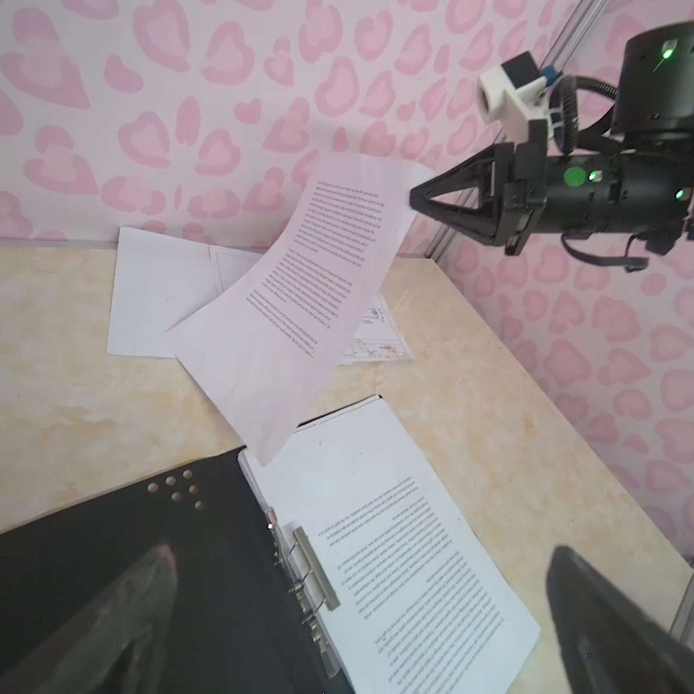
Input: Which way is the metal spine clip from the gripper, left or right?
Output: left
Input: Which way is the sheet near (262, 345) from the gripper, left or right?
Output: left
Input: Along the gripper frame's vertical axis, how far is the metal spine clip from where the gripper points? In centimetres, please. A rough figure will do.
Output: down 26
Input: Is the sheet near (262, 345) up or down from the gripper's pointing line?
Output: down
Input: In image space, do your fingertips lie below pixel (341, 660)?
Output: no
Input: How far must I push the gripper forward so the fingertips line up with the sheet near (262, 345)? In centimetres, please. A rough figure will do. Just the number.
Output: 32
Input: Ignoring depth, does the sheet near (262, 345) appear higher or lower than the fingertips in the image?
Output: higher
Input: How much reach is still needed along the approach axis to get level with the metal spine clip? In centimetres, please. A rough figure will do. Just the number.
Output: 12
